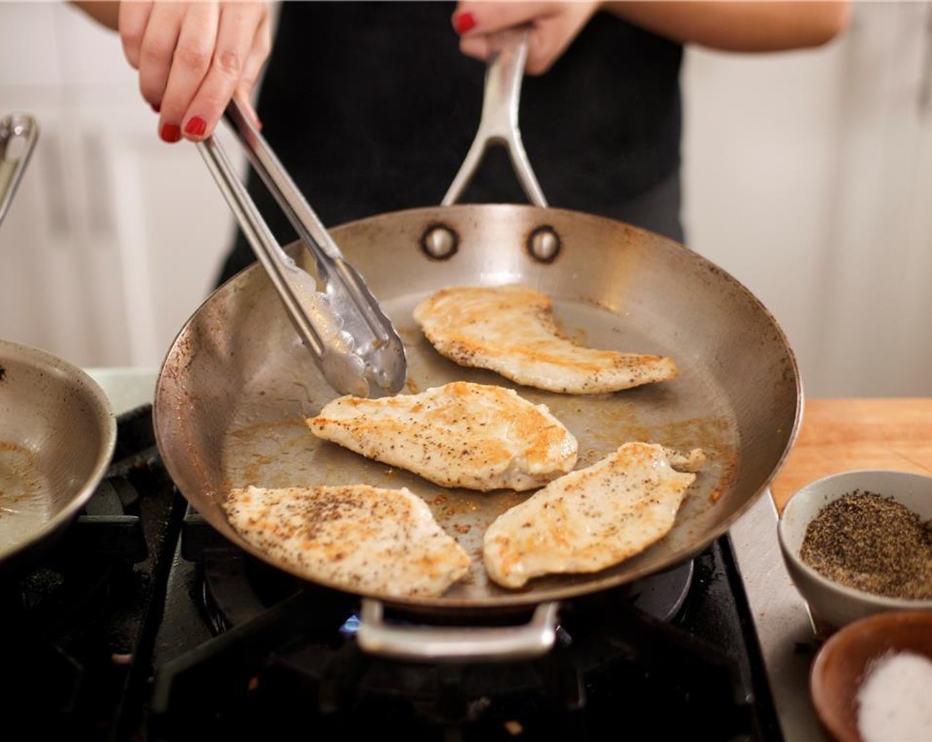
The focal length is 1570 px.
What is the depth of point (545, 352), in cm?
84.8
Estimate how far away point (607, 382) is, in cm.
81.6
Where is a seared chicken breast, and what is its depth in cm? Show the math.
Pixel: (455, 436)
Edges: (308, 419), (576, 449)
Apparent size = sqrt((576 - 308)**2 + (449 - 419)**2) = 270 px
Real size ~ 13.3 cm
Distance from the camera = focal length * real size / apparent size = 1570 * 13.3 / 270 = 77.3 cm
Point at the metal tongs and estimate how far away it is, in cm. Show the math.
Pixel: (310, 308)
Edges: (226, 114), (385, 392)
Apparent size = sqrt((385 - 226)**2 + (392 - 114)**2) = 320 px
Real size ~ 16.8 cm
Distance from the camera = focal length * real size / apparent size = 1570 * 16.8 / 320 = 82.4 cm
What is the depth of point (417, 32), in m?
1.076
